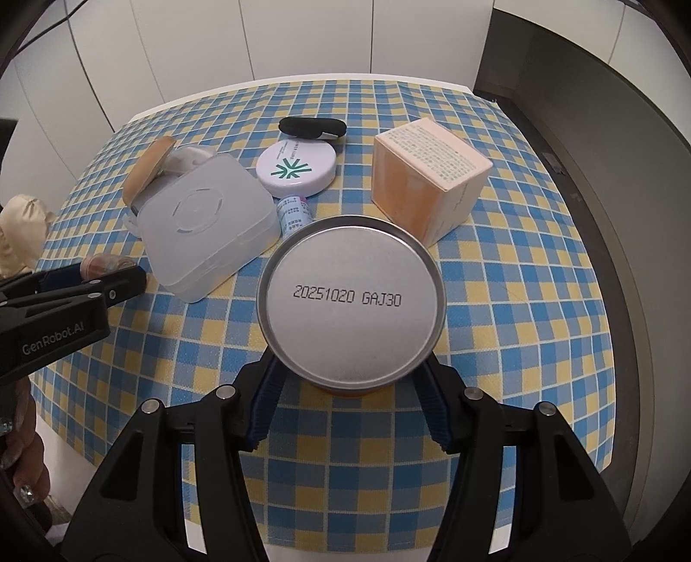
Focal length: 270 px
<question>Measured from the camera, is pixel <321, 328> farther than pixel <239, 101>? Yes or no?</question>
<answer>No</answer>
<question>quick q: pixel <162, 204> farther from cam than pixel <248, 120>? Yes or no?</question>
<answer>No</answer>
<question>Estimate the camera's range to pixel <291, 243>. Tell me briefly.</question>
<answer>About 8.5 cm from the camera.</answer>
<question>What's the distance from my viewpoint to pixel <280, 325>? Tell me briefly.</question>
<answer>Around 7.5 cm.</answer>
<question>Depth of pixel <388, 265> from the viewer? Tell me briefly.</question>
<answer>About 8.4 cm from the camera.</answer>
